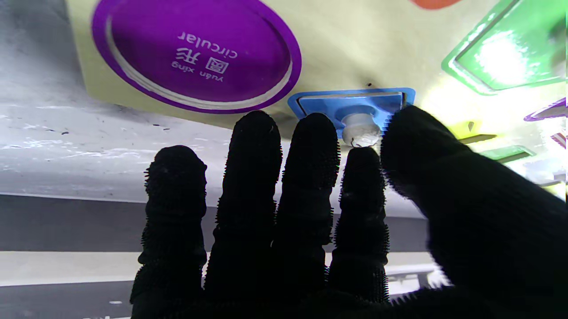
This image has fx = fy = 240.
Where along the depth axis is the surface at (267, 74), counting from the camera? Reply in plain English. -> The depth is 6.8 cm.
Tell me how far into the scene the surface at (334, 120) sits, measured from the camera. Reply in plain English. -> Depth: 9.7 cm.
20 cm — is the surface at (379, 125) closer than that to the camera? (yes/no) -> Yes.
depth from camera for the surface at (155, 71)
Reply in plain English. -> It's roughly 6.6 cm from the lens.
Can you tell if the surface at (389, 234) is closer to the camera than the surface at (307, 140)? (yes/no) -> No.
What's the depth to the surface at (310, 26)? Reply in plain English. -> It's roughly 5.2 cm from the lens.
